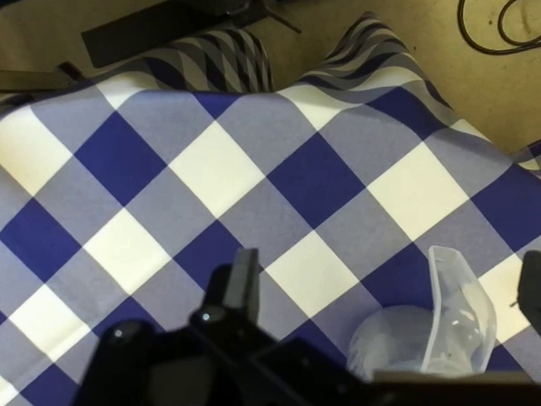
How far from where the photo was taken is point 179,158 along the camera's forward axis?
29.4cm

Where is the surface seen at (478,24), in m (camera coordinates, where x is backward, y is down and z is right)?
(-0.908, -0.344, 0.402)

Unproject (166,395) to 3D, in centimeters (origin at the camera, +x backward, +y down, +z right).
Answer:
(-11.0, 4.4, -2.4)

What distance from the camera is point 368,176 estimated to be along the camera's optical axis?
0.912 feet

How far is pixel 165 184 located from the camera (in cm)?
30.0

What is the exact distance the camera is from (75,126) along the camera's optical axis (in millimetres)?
299

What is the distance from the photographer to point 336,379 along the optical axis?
8.7 cm

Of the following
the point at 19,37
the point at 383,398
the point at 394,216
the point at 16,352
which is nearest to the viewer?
the point at 383,398

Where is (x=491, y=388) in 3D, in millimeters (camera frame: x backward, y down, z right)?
(-93, 37, 44)

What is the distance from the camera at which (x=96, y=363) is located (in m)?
0.100

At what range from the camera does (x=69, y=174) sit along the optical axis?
0.308 metres

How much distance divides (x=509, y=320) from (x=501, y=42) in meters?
0.791

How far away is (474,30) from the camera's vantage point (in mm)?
911

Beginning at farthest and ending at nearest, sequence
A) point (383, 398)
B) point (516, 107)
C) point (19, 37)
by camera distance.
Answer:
point (19, 37) > point (516, 107) > point (383, 398)

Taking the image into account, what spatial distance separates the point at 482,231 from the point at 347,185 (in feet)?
0.276

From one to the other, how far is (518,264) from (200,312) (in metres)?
0.229

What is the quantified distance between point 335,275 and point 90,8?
0.972 m

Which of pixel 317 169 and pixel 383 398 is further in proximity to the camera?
pixel 317 169

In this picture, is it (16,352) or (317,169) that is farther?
(16,352)

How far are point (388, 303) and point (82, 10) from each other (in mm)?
1007

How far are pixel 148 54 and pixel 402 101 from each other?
21.0 cm

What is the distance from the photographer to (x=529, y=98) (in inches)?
36.42

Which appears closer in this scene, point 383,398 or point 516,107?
point 383,398
